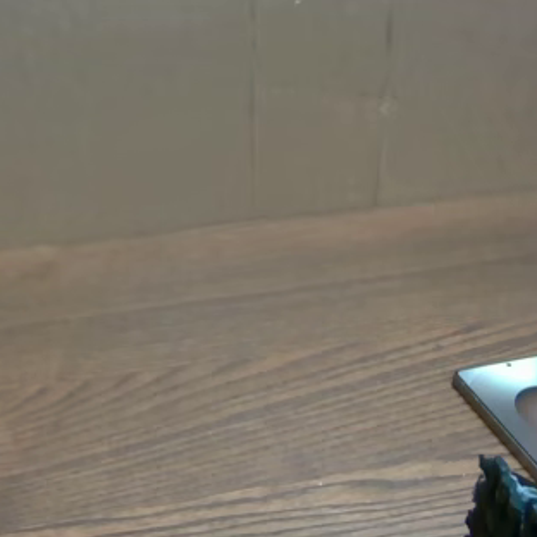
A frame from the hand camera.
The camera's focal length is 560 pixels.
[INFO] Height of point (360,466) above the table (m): 0.000
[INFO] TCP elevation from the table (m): 0.171
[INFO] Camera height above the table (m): 0.248
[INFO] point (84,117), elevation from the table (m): 0.129
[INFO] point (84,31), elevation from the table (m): 0.207
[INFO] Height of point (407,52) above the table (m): 0.165
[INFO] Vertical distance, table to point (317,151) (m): 0.070
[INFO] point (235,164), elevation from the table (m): 0.065
